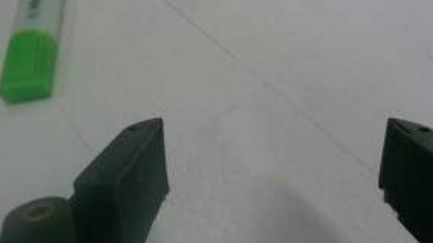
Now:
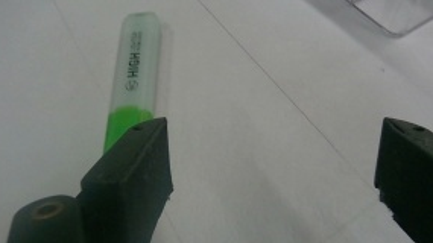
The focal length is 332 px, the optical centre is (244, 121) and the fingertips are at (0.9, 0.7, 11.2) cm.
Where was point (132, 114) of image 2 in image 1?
[32, 37]
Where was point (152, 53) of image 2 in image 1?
out of view
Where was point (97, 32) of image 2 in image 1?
out of view
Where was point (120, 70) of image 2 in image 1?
[22, 4]
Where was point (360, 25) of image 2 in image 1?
out of view
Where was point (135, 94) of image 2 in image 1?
[36, 23]
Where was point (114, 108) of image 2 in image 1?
[14, 35]
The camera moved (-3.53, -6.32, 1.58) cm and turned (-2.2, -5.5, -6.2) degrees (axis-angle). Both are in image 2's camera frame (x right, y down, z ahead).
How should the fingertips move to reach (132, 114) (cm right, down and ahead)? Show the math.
Same point in image 1: (32, 37)
Lens distortion: small
Corrected for the turn = (32, 37) rotated by (2.2, 5.5, 6.2) degrees = (83, 8)
Parallax in y = 8 - 114 = -106 px
Pixels from centre = 8 - 121 = -113 px
Depth = (focal length * move down - pixels from centre * move ahead) / parallax = (332 * (-6.32) - (-113) * 1.58) / (-106) = (-2098.24 - (-178.54)) / (-106) = -1919.7 / (-106) = 18.1 cm
Right of the camera = (x - centre x) * depth / focal length = (132 - 244) * 18.1 / 332 = -6.1 cm
Down from the camera = (y - centre y) * depth / focal length = (114 - 121) * 18.1 / 332 = -0.4 cm
Offset = (right, down, depth) - fingertips = (-6.1, -0.4, 18.1) - (0.9, 0.7, 11.2) = (-7.0, -1.1, 6.9) cm
If I closed now, would that point be between the fingertips? no
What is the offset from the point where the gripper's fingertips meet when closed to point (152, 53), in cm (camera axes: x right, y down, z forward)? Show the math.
Same point in image 1: out of view, so can't triangulate
Estimated depth ≈ 20.5 cm
Right of the camera = (x - centre x) * depth / focal length = (152 - 244) * 20.5 / 332 = -5.7 cm
Down from the camera = (y - centre y) * depth / focal length = (53 - 121) * 20.5 / 332 = -4.2 cm
Offset = (right, down, depth) - fingertips = (-5.7, -4.2, 20.5) - (0.9, 0.7, 11.2) = (-6.6, -4.9, 9.3) cm
If I closed now, would that point be between the fingertips? no
